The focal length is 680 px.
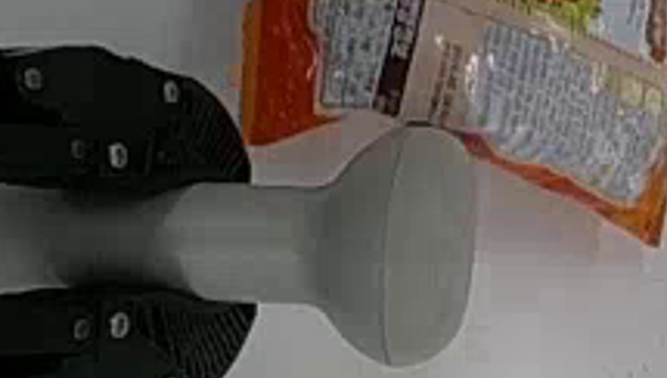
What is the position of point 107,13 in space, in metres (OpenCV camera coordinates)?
(-0.081, -0.064, 0.275)

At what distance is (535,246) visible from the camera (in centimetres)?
33.8

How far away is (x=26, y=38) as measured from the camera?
0.876 ft

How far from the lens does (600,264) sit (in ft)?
1.155

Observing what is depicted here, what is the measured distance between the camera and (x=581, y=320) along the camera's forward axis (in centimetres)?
34.9

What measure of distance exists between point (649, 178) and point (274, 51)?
7.16 inches

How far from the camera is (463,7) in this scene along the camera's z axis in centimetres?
25.1

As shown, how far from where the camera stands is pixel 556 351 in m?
0.344

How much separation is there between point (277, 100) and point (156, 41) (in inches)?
2.20

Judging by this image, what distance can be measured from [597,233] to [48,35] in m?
0.269

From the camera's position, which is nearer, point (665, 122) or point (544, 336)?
point (665, 122)

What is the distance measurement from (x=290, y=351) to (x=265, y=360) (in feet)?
0.037

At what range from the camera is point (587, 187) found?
0.950 ft

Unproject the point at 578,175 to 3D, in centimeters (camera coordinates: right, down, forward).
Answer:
(10.7, -0.7, 28.2)

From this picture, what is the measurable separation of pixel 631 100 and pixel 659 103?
0.020 m

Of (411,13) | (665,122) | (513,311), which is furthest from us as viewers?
(513,311)

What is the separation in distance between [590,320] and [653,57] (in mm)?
148

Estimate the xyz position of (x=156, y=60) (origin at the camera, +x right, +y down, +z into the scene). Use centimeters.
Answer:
(-6.6, -4.9, 28.1)

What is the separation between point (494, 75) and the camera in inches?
10.07

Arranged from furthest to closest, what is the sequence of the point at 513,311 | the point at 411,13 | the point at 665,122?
the point at 513,311, the point at 665,122, the point at 411,13

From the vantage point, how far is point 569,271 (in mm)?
345

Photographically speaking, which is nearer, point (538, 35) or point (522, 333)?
point (538, 35)

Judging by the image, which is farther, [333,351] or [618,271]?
[618,271]
